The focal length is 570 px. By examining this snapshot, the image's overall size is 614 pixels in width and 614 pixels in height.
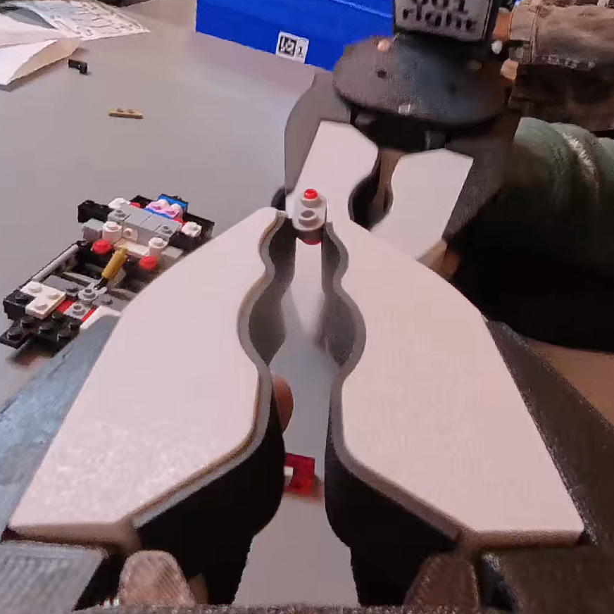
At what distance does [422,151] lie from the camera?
0.768 ft

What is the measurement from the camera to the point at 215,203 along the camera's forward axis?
35.7cm

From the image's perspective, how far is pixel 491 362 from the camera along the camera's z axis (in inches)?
3.43

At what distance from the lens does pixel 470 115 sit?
0.220 m

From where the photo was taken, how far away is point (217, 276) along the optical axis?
104 millimetres

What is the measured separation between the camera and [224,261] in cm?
10.7

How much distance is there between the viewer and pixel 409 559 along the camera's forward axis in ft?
0.233

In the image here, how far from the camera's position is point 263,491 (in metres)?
0.079

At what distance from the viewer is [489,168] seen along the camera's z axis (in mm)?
212

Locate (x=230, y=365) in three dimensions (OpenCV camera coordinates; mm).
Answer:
(-11, 8, 86)
